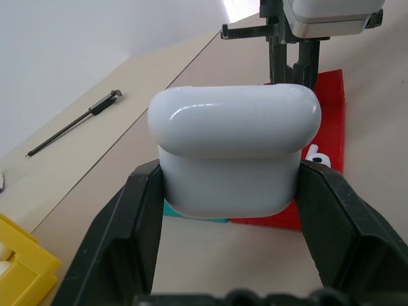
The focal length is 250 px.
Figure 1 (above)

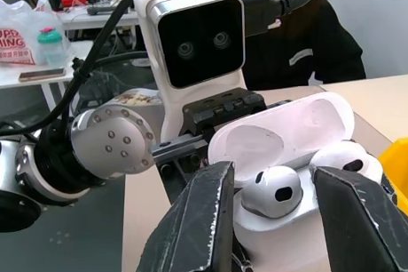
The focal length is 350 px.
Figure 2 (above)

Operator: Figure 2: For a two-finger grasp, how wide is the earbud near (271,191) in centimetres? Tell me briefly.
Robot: roughly 1.8 centimeters
